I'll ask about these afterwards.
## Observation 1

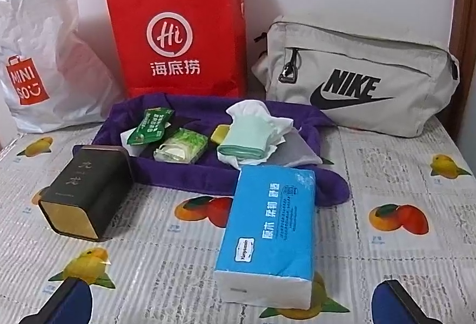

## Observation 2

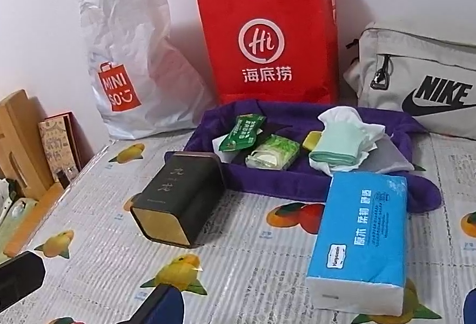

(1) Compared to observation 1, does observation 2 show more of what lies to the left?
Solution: yes
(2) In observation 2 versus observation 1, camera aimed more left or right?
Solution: left
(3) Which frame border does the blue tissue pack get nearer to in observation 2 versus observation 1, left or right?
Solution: right
